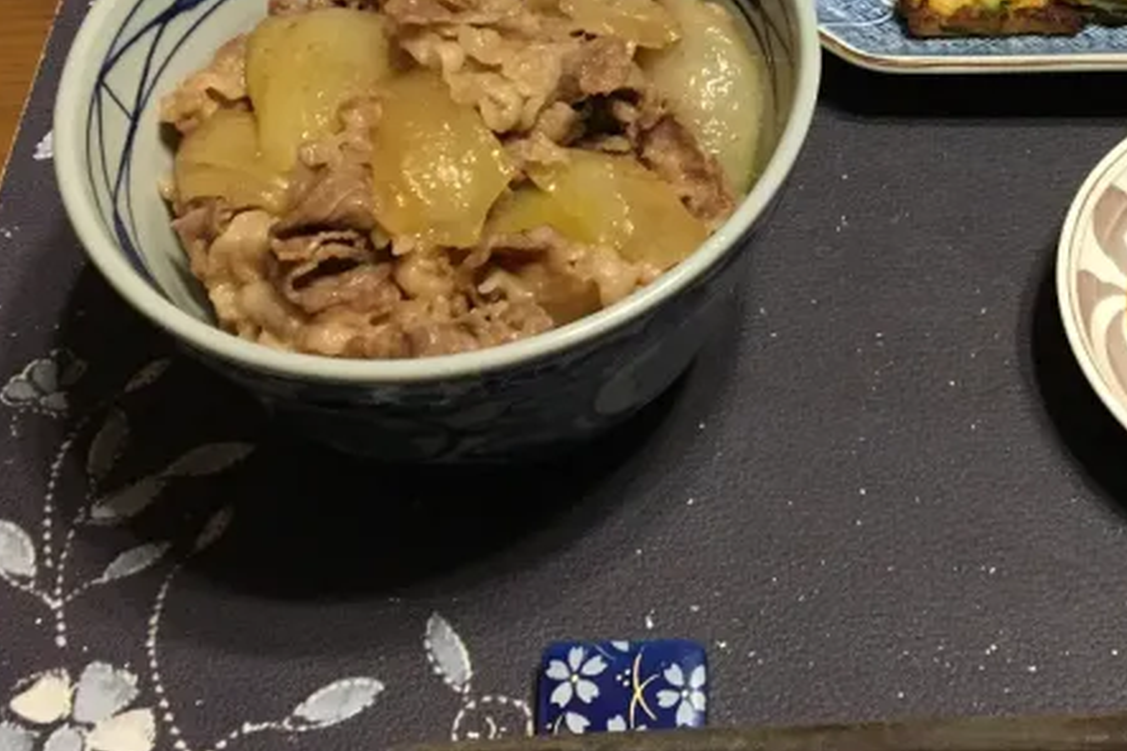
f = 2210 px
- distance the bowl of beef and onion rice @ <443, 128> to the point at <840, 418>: 11.0 centimetres
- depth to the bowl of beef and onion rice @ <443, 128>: 43.1 centimetres
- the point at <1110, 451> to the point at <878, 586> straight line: 5.9 centimetres
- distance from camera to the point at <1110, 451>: 46.8 centimetres
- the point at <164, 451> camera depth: 46.9 centimetres
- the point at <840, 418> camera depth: 47.6 centimetres
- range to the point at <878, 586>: 44.8 centimetres
